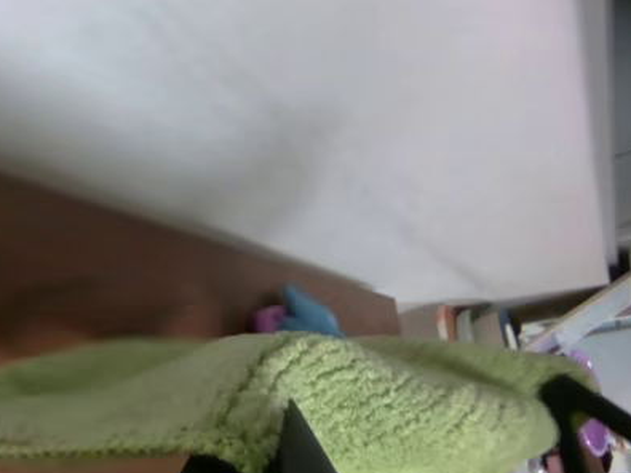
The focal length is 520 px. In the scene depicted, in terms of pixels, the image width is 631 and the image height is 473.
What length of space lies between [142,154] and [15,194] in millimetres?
102

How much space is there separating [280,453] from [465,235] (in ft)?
2.612

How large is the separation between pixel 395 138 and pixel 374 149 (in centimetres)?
2.2

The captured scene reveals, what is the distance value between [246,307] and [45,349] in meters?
0.260

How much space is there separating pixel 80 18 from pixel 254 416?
0.273m

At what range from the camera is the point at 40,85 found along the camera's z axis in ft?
1.005

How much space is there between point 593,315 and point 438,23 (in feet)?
4.676

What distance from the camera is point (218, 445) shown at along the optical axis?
7.2cm

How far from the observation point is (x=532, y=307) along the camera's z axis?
1.531m

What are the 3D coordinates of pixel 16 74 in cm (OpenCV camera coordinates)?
(-18.0, -9.8, 29.1)

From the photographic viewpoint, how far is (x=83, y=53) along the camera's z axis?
11.61 inches

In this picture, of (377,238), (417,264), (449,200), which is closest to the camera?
(449,200)

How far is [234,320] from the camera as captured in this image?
0.541m

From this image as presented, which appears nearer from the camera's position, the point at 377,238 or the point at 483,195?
the point at 483,195

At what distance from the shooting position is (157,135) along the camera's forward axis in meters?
0.388

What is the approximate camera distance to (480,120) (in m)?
0.506

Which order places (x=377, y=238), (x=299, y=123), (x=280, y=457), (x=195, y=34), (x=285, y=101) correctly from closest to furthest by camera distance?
(x=280, y=457) → (x=195, y=34) → (x=285, y=101) → (x=299, y=123) → (x=377, y=238)

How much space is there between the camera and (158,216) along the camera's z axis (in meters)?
0.499

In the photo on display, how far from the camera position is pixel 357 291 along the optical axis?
877 millimetres

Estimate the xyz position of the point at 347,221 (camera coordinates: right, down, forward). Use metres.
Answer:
(0.037, -0.019, 0.653)

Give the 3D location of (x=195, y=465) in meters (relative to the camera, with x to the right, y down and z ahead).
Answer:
(-0.016, 0.030, 0.066)

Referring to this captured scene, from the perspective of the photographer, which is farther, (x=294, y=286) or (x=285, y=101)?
(x=294, y=286)

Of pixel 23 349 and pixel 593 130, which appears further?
pixel 593 130
